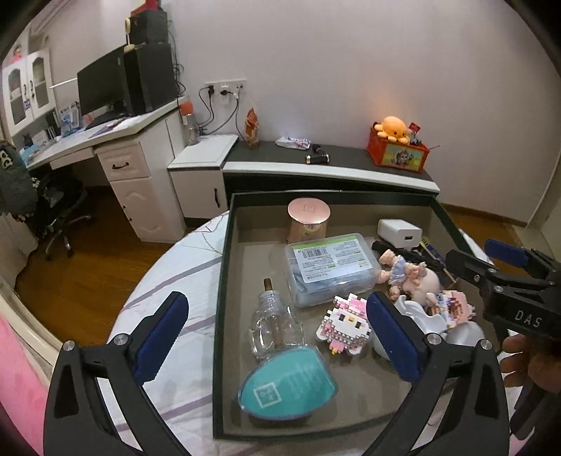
The 3D distance between the spot at (393, 122) and the spot at (133, 122) comes to 125 centimetres.
Going straight from the spot at (273, 111) to the spot at (180, 222) covers 85 centimetres.
The spot at (273, 111) sits 110 centimetres from the camera.
From the lens, the spot at (133, 122) is about 70 centimetres away.
The spot at (363, 113) is more remote from the camera than the spot at (150, 121) by 29 centimetres.
Seen from the camera, the spot at (393, 122) lies at a depth of 90 centimetres.
The spot at (180, 222) lies at roughly 119 centimetres from the camera.
The spot at (378, 141) lies at roughly 100 centimetres from the camera.
